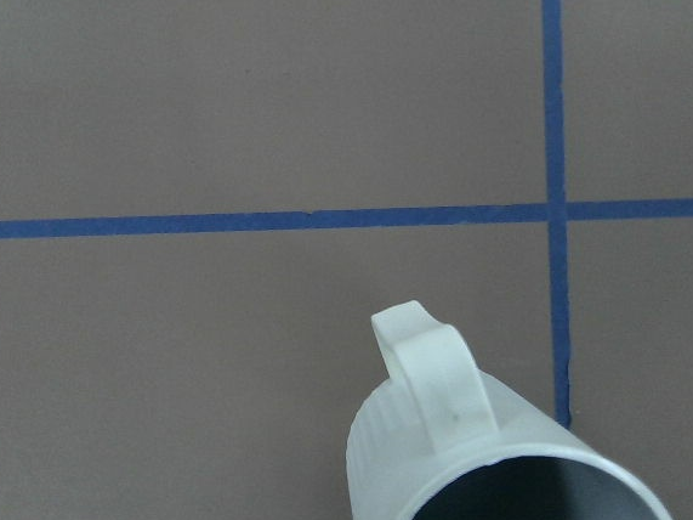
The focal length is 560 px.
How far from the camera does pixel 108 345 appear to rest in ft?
1.009

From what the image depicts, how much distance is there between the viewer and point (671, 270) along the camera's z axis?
305 mm

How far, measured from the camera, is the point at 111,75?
1.008ft

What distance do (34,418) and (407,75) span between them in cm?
27.9

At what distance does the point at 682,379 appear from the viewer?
305mm

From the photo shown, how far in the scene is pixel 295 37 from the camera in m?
0.307

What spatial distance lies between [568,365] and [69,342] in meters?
0.273

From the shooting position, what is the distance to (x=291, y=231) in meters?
0.307

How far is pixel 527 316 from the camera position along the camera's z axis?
1.002ft

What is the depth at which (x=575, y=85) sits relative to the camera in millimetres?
306

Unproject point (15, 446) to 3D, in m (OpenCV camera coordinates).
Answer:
(-0.186, 0.104, 0.308)

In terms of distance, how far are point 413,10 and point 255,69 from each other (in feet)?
0.296

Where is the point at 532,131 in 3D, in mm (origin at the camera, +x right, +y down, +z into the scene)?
(99, -68, 306)

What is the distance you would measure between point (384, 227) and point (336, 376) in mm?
85

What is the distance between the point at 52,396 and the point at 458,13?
30.4cm

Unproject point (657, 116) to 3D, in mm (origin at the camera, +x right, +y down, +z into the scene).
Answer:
(165, -76, 305)

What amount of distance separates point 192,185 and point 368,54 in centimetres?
11.8

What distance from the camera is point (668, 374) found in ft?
1.000
